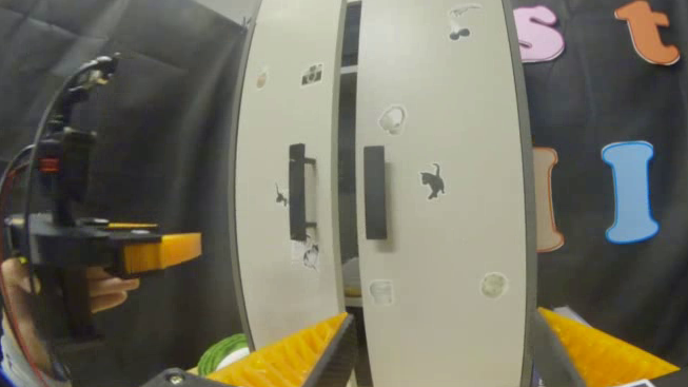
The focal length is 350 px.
Q1. Please determine how far apart the shoe cabinet at column 392, row 175 and the spot at pixel column 489, row 158 are. Answer in millimeters. Just the number.
A1. 147

Q2. Compared with the shoe cabinet at column 392, row 175, is the spot at pixel column 577, row 103 farther from the camera?
A2. Yes.

Q3. Estimate the real-world distance between the spot at pixel column 473, row 73 and the spot at pixel column 521, row 362. Answer in millimeters. Just the number.
A3. 523

